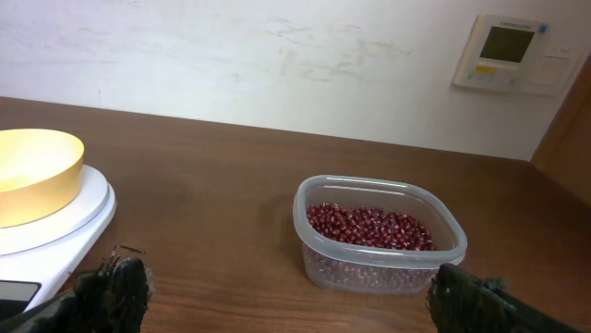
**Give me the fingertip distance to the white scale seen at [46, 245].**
It's 28.1 cm.

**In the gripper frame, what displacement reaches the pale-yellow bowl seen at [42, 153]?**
It's 27.4 cm left, 5.0 cm down and 22.5 cm forward.

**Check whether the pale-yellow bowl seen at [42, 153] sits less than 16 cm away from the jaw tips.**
nope

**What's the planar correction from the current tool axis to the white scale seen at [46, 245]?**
Aligning the claw with the white scale seen at [46, 245] in the end effector's frame takes 22.1 cm left and 10.4 cm down.

